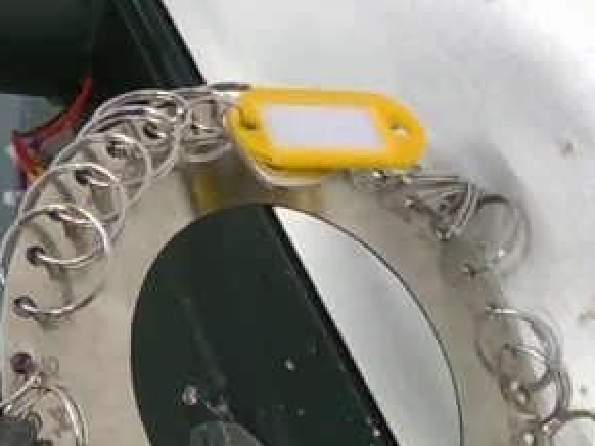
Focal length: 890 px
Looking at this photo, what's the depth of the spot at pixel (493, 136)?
25.1 cm.

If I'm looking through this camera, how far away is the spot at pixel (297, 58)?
31.7 cm from the camera.

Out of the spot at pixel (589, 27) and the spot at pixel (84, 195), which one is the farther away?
The spot at pixel (589, 27) is the more distant one.

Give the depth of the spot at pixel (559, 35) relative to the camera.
23.8 cm or so.

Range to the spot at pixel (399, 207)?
Maybe 22.7 cm.

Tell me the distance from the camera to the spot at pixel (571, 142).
The spot at pixel (571, 142) sits about 23.3 cm away.

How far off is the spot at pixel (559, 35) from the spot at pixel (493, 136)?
It's about 2.9 cm.

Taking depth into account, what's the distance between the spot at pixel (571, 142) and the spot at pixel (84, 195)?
They're about 12.3 cm apart.

